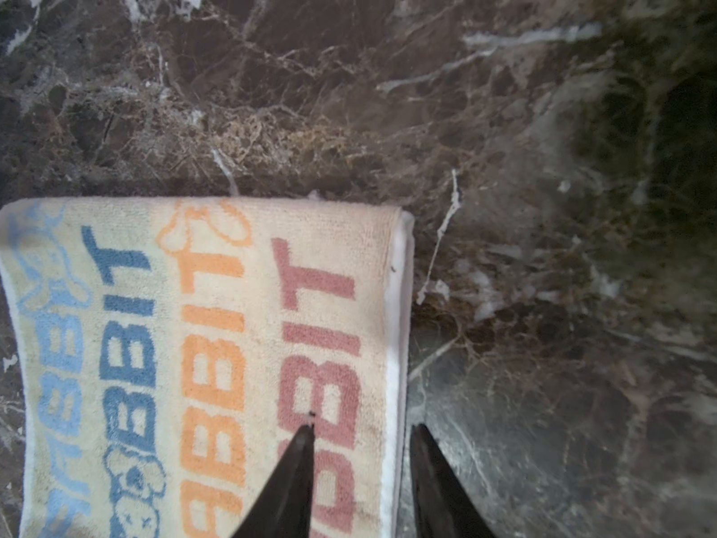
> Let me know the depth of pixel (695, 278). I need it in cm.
Roughly 10.4 cm from the viewpoint.
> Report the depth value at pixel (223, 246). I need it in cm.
Roughly 14.7 cm.
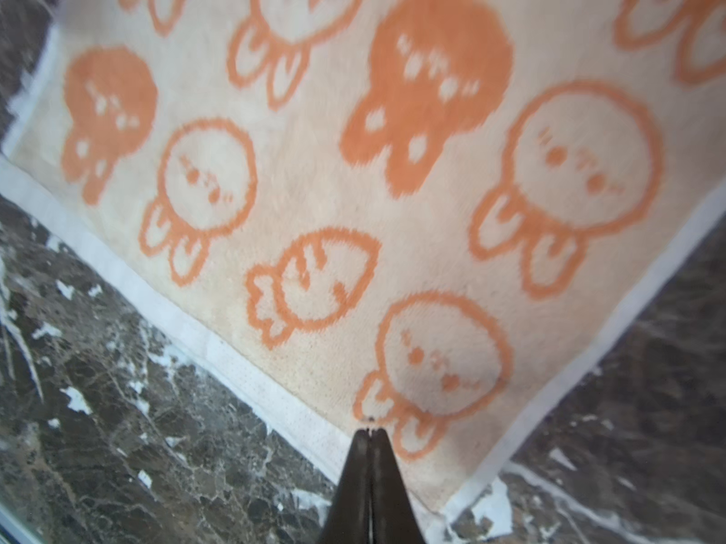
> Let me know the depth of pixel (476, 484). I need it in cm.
Roughly 12.1 cm from the viewpoint.
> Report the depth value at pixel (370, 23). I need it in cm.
Roughly 10.9 cm.
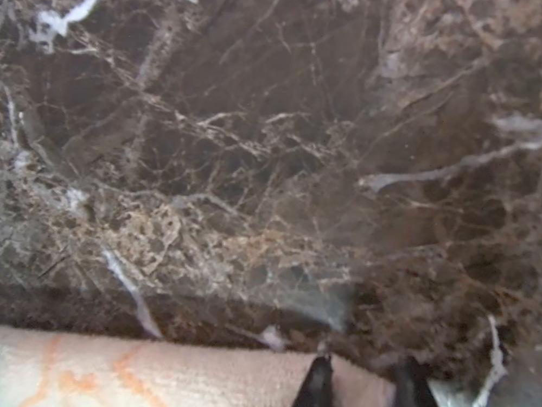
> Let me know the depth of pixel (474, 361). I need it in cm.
Roughly 9.2 cm from the viewpoint.
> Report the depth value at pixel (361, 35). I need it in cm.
Roughly 9.1 cm.
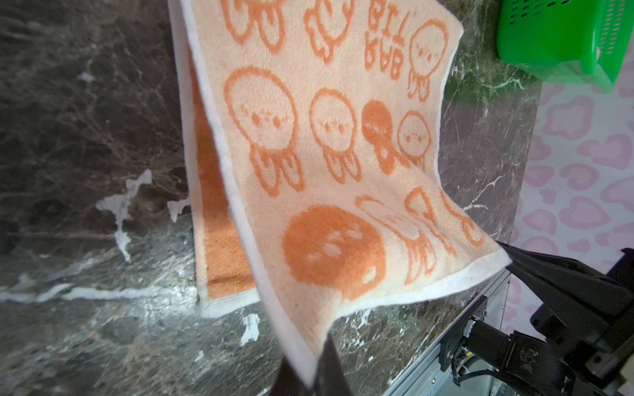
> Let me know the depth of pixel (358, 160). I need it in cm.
Roughly 17.3 cm from the viewpoint.
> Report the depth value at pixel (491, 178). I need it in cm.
Roughly 40.8 cm.
